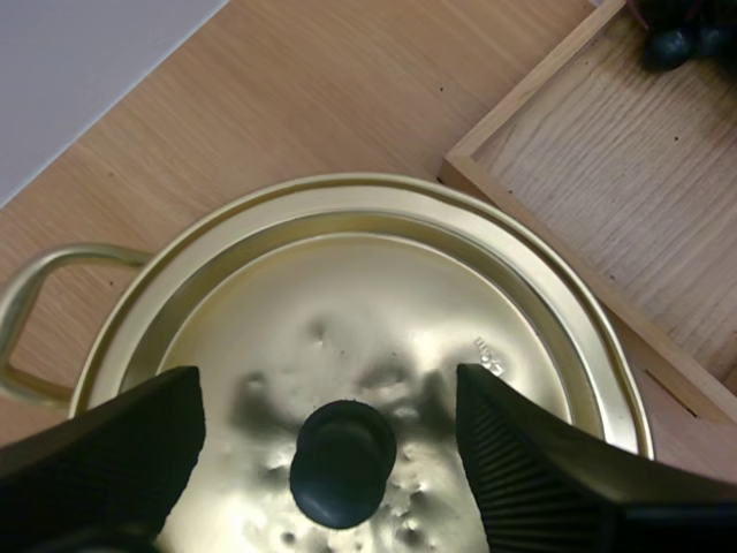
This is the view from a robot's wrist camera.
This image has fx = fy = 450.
1. Tell me the distance between the camera and the small black knob @ 342,462.
Options: 20.8 cm | 10.3 cm
10.3 cm
2. Tell me the distance between the camera and the spot at 236,339.
Options: 8.6 cm | 13.8 cm | 5.4 cm | 3.4 cm
13.8 cm
3. Tell me the distance between the camera and the spot at 106,61.
Options: 4.4 cm | 23.3 cm | 7.7 cm | 13.4 cm
23.3 cm
